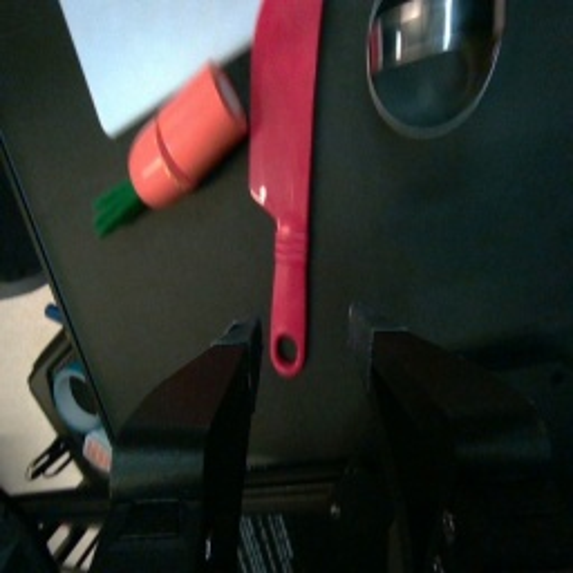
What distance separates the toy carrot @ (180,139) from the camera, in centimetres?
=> I'd estimate 19.9 centimetres.
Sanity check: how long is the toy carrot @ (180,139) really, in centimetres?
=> It comes to about 12.2 centimetres.
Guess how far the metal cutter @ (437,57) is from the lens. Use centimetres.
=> It's 17.1 centimetres away.
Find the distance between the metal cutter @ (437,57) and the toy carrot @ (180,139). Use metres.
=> They're about 0.140 metres apart.
